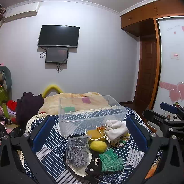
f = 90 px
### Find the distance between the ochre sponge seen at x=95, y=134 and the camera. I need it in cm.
It's roughly 25 cm from the lens.

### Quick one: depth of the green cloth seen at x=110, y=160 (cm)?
Somewhere near 18 cm.

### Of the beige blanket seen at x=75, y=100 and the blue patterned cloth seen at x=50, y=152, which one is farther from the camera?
the beige blanket

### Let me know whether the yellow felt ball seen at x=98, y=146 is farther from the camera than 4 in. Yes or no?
yes

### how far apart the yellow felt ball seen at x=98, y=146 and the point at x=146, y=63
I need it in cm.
The distance is about 229 cm.

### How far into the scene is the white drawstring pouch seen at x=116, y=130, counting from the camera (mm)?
I'd say 247 mm.

